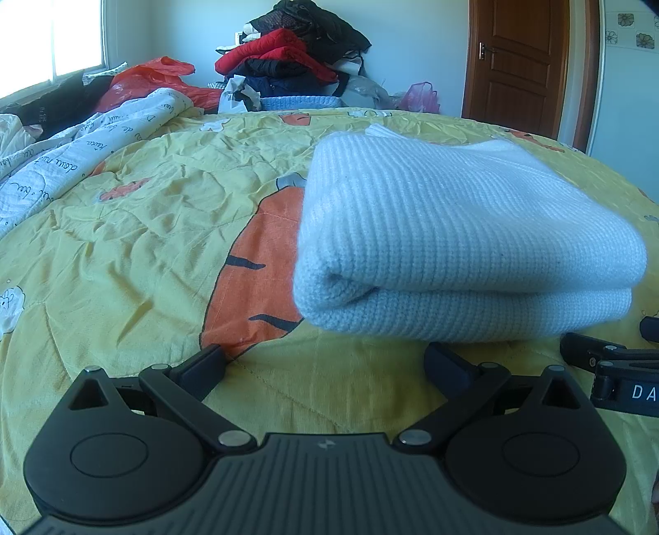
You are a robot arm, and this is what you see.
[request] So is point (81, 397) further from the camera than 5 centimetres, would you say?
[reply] Yep.
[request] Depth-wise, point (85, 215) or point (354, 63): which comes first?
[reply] Point (85, 215).
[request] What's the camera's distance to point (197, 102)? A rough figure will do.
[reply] Approximately 77 centimetres.
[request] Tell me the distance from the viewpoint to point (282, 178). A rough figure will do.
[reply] Approximately 29 centimetres.
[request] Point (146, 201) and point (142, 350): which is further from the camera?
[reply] Point (146, 201).
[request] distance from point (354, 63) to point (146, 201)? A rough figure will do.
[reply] Approximately 194 centimetres.
